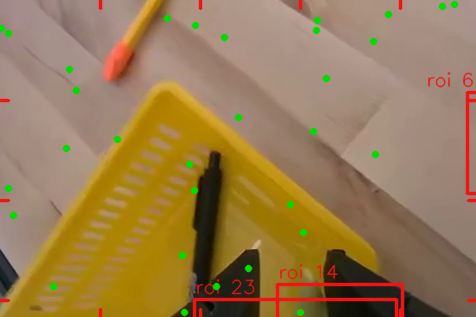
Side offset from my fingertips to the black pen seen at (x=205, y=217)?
left: 0.040m
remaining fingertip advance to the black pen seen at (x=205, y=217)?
0.078m
